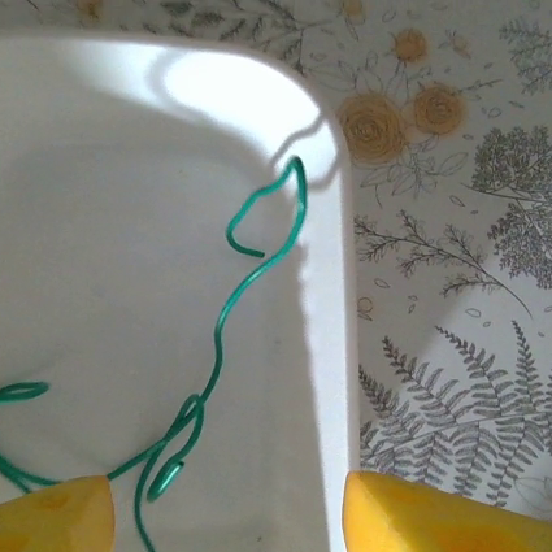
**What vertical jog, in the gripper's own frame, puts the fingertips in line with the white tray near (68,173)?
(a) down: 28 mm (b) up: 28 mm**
b

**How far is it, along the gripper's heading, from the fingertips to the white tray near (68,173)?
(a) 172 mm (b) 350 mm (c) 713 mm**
a

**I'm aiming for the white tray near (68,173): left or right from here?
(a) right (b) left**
b

